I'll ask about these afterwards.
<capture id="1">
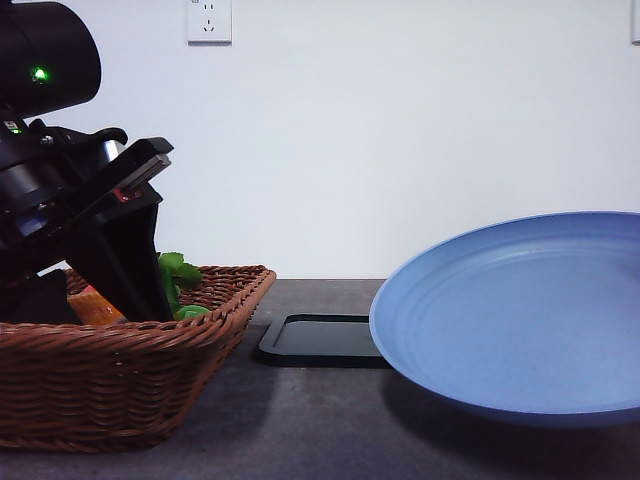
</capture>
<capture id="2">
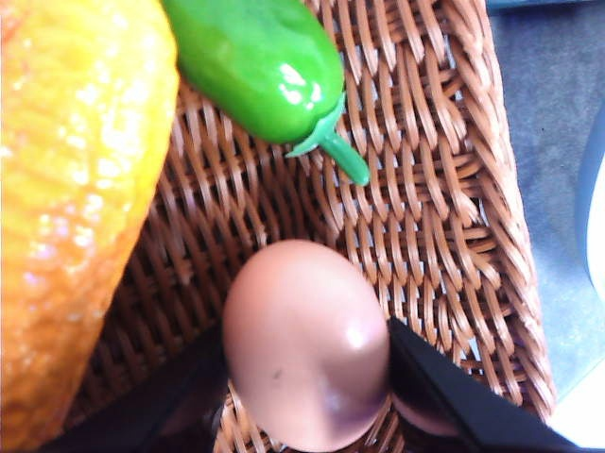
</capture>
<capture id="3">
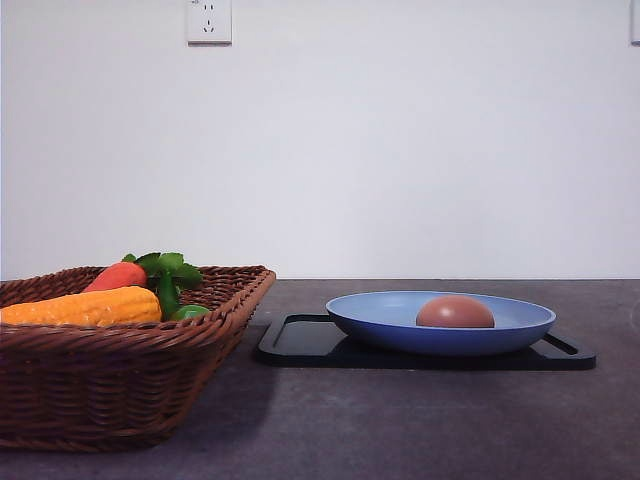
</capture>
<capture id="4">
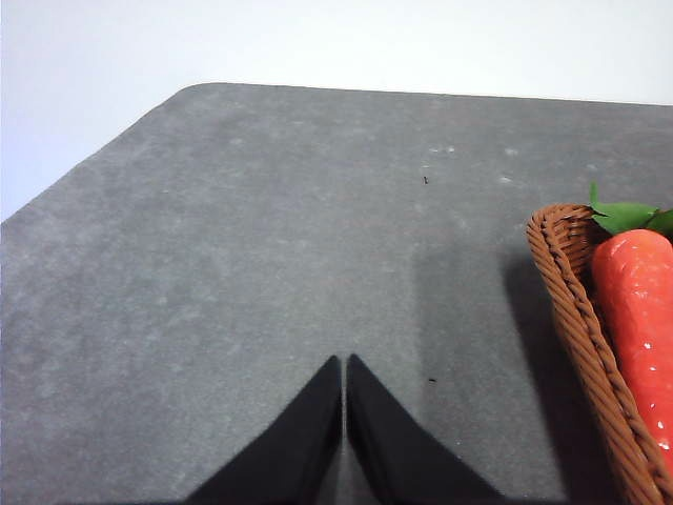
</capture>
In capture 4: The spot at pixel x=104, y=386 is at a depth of 260 mm.
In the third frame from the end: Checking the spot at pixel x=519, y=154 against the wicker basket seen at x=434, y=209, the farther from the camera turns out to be the spot at pixel x=519, y=154.
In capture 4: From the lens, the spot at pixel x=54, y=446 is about 229 mm away.
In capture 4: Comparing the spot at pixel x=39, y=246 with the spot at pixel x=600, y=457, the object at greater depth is the spot at pixel x=39, y=246.
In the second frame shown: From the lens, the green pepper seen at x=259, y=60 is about 94 mm away.
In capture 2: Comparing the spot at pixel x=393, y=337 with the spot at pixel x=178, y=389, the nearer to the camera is the spot at pixel x=178, y=389.
